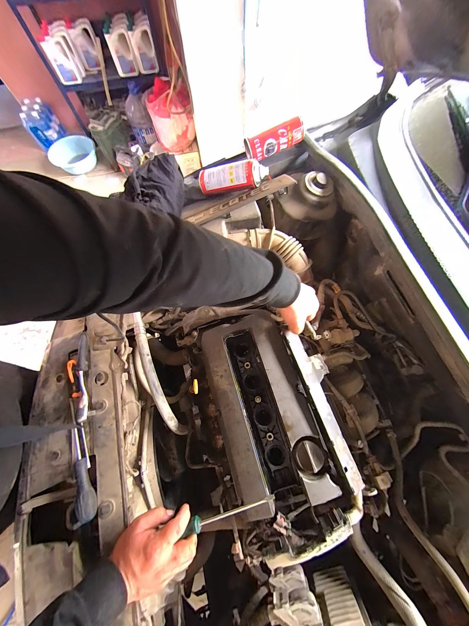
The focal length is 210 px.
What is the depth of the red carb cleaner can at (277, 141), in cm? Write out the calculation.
Edge pixels: (246, 153), (303, 127)
Real size ≈ 17.9 cm
Apparent size = √((303 − 246)² + (153 − 127)²) = 63 px
Distance from the camera = focal length × real size / apparent size = 210 × 17.9 / 63 = 59.7 cm
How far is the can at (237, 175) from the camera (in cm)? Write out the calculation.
Edge pixels: (198, 183), (268, 170)
Real size ≈ 19.4 cm
Apparent size = √((268 − 198)² + (183 − 170)²) = 71 px
Distance from the camera = focal length × real size / apparent size = 210 × 19.4 / 71 = 57.4 cm
